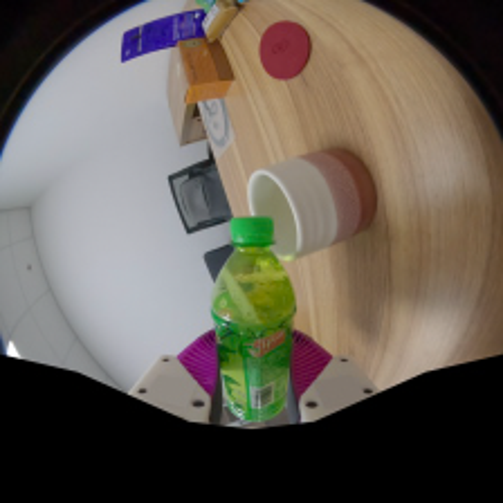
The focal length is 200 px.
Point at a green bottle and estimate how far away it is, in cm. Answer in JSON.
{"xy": [252, 322], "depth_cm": 9.4}
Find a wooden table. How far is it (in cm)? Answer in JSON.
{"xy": [405, 180], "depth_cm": 10.0}
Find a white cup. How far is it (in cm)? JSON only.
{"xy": [308, 198], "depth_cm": 11.3}
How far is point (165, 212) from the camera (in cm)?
140.1
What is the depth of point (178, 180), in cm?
112.7
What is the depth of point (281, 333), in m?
0.100
